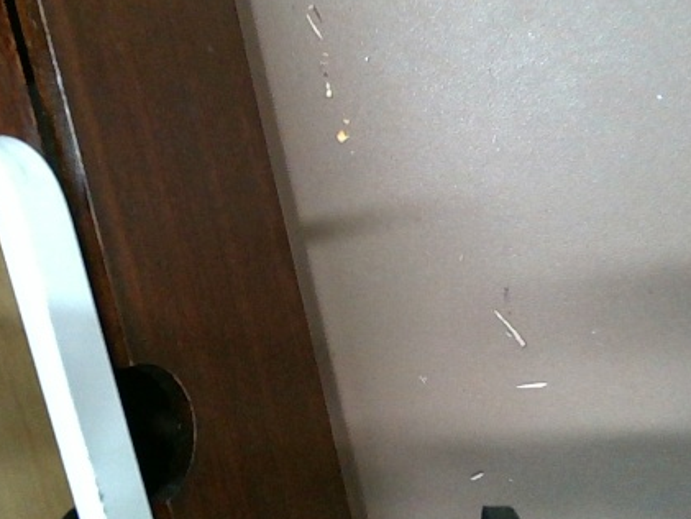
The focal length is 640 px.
For the log: distance between point (215, 110) and the white handle at pixel (53, 355)? (in centimetres) Write numbers in words.
Thirteen centimetres.

Distance from camera: which is greater, the white handle at pixel (53, 355) or point (565, 9)?
Point (565, 9).

What's the depth to point (503, 372)? (in centimetres) Write numbers in words.
Twenty-five centimetres.

Compute the depth of point (491, 94) in camera coordinates. (in centimetres) Write numbers in words.
Twenty-three centimetres.

What's the distance to point (215, 110) from the camera position? (in centimetres) Write numbers in words.
Twenty-three centimetres.

Please compute the straight-line distance between point (166, 84) and point (503, 372). (in centimetres) Write numbers in words.
Sixteen centimetres.

between point (427, 76) and point (187, 212) which is further from camera
Point (427, 76).

